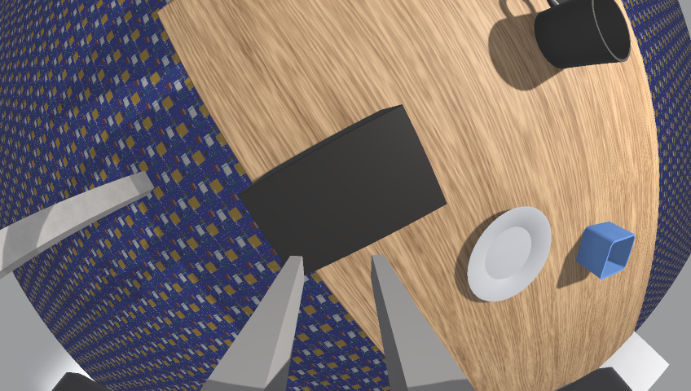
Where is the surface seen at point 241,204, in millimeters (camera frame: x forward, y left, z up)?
(1166, 478, -43)

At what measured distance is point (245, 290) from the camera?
1293 mm

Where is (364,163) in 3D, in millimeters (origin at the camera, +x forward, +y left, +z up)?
(198, -14, 24)

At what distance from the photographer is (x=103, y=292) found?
1.304 m

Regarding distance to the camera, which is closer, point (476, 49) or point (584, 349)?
point (476, 49)

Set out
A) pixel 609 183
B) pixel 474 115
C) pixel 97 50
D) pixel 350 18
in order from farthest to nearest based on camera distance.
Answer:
pixel 97 50, pixel 609 183, pixel 474 115, pixel 350 18

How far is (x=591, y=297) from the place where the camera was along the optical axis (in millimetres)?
392

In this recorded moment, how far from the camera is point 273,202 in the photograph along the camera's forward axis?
0.204 m

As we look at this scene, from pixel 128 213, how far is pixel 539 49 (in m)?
1.762

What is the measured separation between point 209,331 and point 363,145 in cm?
171.5

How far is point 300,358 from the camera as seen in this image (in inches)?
57.00

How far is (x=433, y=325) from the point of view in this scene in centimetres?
36.7

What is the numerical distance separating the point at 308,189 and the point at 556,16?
1.188 ft

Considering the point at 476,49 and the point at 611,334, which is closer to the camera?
the point at 476,49

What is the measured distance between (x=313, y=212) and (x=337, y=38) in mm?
192

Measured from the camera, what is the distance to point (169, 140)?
3.502 ft

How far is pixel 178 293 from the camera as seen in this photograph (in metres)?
1.297
